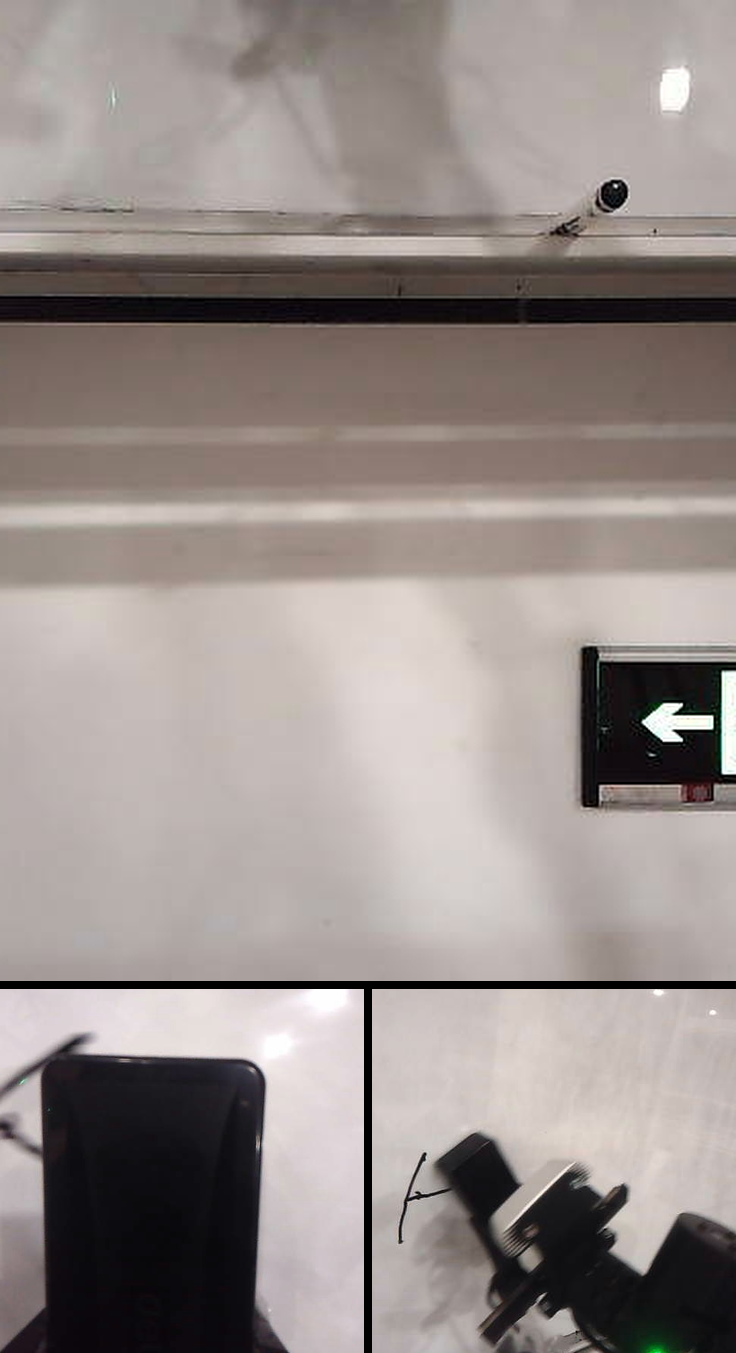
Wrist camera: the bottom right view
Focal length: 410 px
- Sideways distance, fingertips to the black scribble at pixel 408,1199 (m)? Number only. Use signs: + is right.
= -0.115
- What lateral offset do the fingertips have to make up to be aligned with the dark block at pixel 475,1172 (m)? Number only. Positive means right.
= -0.060
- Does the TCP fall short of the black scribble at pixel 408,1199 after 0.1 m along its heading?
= Yep
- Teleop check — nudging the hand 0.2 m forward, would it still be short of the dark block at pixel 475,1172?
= Yep
